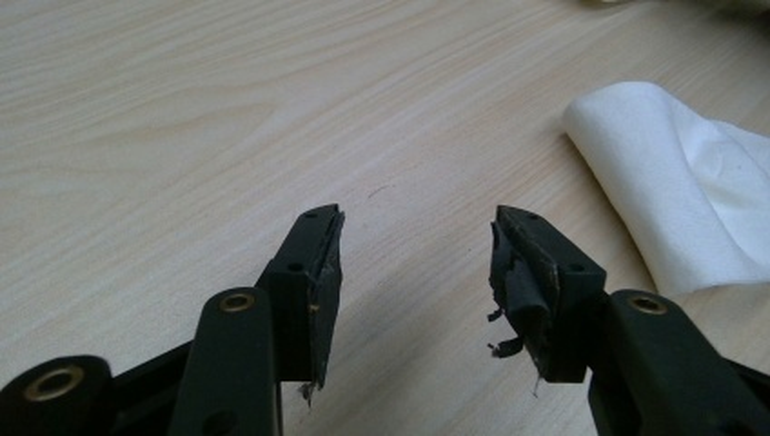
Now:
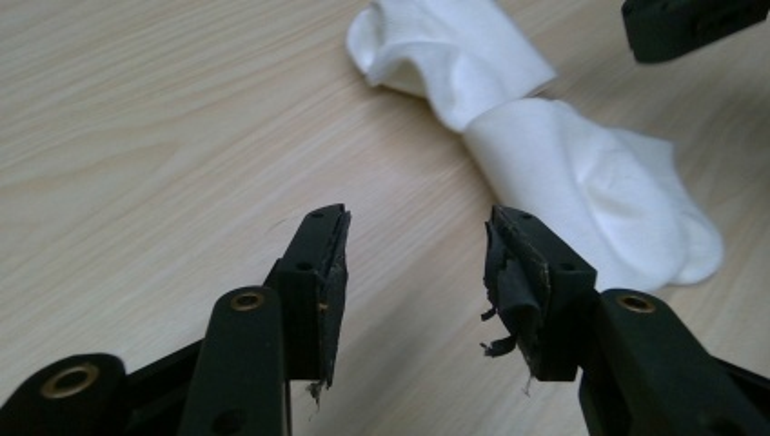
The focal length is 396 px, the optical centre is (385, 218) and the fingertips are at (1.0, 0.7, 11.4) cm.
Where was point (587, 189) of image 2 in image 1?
[698, 175]
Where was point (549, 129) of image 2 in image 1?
[661, 113]
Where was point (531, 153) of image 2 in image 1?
[642, 135]
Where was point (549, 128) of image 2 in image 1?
[661, 111]
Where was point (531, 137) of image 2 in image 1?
[642, 119]
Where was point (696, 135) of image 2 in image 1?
out of view
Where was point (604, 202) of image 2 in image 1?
[713, 191]
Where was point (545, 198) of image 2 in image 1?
[658, 181]
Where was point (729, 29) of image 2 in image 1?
out of view
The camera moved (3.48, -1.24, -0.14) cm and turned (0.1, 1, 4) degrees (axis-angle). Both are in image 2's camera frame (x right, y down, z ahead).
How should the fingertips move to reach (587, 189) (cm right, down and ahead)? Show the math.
Same point in image 1: (698, 175)
Lens distortion: small
Corrected for the turn = (698, 175) rotated by (-0.1, -1, -4) degrees = (683, 155)
Shift in x = 683 - 587 = 96 px
Pixels from centre = 683 - 385 = 298 px
Depth = (focal length * move right - pixels from centre * move ahead) / shift = (396 * 3.48 - 298 * (-0.14)) / 96 = (1378.08 - (-41.72)) / 96 = 1419.8 / 96 = 14.8 cm
Right of the camera = (x - centre x) * depth / focal length = (587 - 385) * 14.8 / 396 = 7.5 cm
Down from the camera = (y - centre y) * depth / focal length = (189 - 218) * 14.8 / 396 = -1.1 cm
Offset = (right, down, depth) - fingertips = (7.5, -1.1, 14.8) - (1.0, 0.7, 11.4) = (6.5, -1.8, 3.4) cm
Between the fingers? no
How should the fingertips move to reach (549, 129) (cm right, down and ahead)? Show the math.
Same point in image 1: (661, 113)
Lens distortion: small
Corrected for the turn = (661, 113) rotated by (-0.1, -1, -4) degrees = (643, 96)
Shift in x = 643 - 549 = 94 px
Pixels from centre = 643 - 385 = 258 px
Depth = (focal length * move right - pixels from centre * move ahead) / shift = (396 * 3.48 - 258 * (-0.14)) / 94 = (1378.08 - (-36.12)) / 94 = 1414.2 / 94 = 15.0 cm
Right of the camera = (x - centre x) * depth / focal length = (549 - 385) * 15.0 / 396 = 6.2 cm
Down from the camera = (y - centre y) * depth / focal length = (129 - 218) * 15.0 / 396 = -3.4 cm
Offset = (right, down, depth) - fingertips = (6.2, -3.4, 15.0) - (1.0, 0.7, 11.4) = (5.2, -4.1, 3.6) cm
Between the fingers? no
